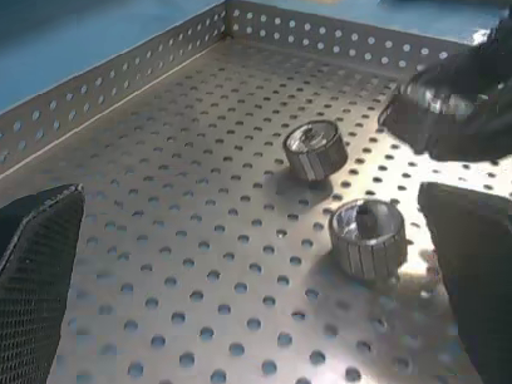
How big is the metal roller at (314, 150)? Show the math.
Physical size ≈ 3.6 cm
Opposite edges: (305, 124), (325, 178)
Size in the image = sqrt((325 - 305)^2 + (178 - 124)^2) = 58 px
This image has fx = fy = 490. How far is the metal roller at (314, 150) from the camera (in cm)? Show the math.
Distance = focal length * physical size / size in the image = 490 * 3.6 / 58 = 30.4 cm
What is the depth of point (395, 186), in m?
0.292
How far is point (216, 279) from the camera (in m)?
0.239
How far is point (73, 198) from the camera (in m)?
0.096
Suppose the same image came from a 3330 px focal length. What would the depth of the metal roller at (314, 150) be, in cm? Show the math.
Distance = focal length * physical size / size in the image = 3330 * 3.6 / 58 = 206.7 cm
